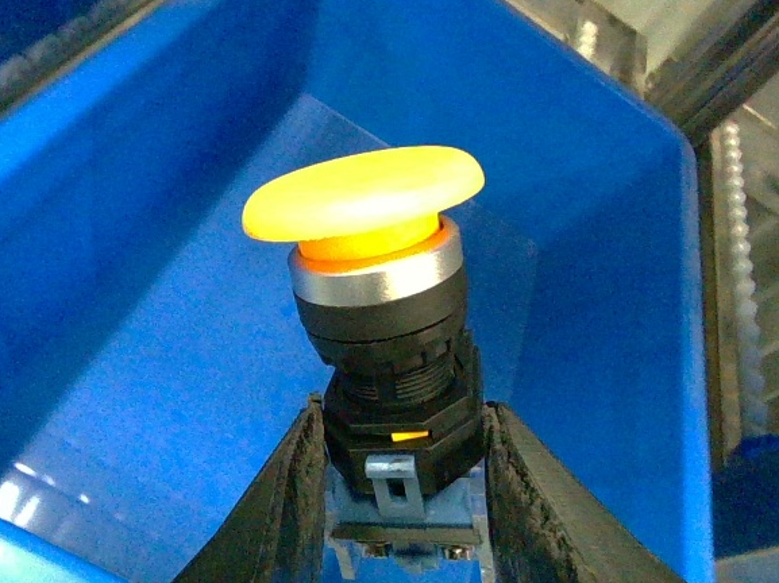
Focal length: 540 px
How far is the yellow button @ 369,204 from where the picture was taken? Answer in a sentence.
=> It's about 7.7cm away.
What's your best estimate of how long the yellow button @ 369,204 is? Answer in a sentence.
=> I make the yellow button @ 369,204 about 3.8cm.
